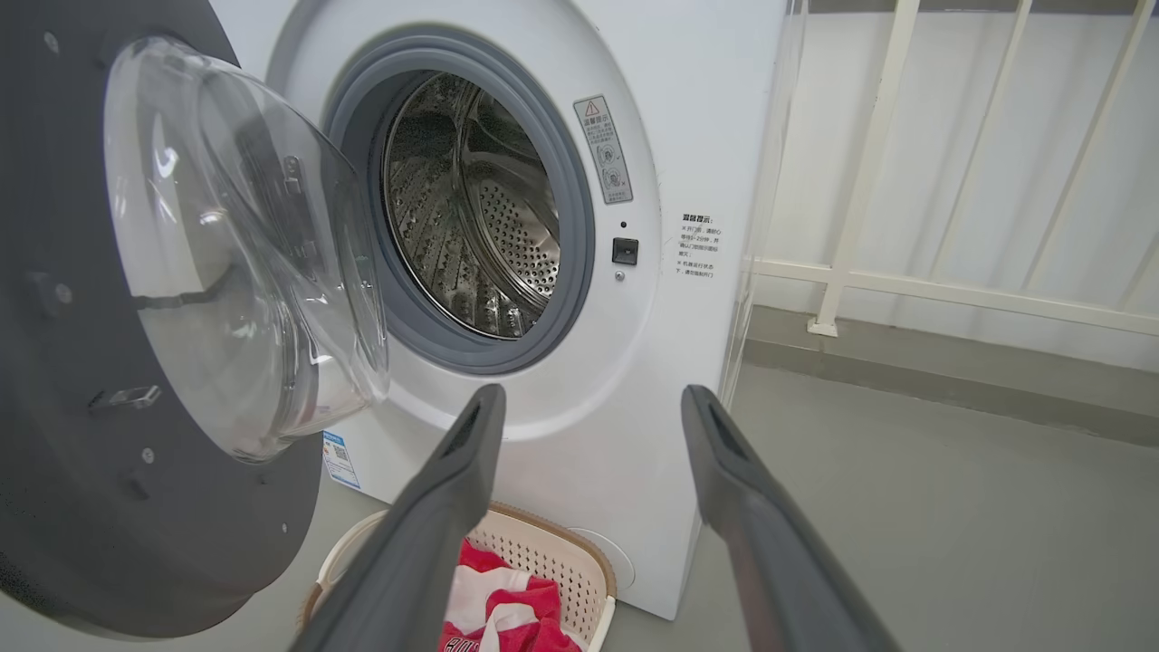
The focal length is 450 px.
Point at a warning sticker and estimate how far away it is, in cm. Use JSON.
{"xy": [593, 114], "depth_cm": 33.4}
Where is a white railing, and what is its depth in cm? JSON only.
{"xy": [1020, 302], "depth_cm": 89.4}
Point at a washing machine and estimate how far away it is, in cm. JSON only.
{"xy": [412, 215], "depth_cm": 60.0}
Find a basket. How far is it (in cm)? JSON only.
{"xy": [537, 546], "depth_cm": 51.0}
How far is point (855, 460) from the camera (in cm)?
78.7
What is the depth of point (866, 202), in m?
0.92
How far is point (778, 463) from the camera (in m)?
0.78
